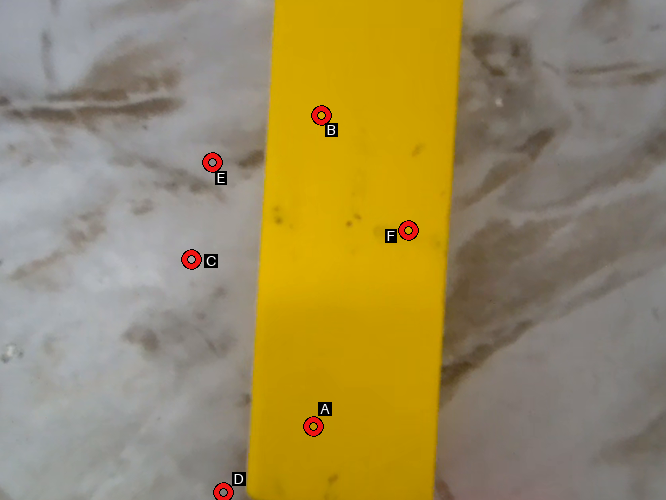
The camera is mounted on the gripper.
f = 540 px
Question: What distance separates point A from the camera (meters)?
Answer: 0.085

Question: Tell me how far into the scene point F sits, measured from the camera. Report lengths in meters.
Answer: 0.083

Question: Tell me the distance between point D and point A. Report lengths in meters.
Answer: 0.029

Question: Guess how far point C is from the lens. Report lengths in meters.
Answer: 0.105

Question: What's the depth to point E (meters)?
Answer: 0.104

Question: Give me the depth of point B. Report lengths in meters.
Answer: 0.086

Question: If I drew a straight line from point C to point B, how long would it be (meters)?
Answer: 0.037

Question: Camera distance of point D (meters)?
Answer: 0.102

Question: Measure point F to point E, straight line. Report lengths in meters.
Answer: 0.042

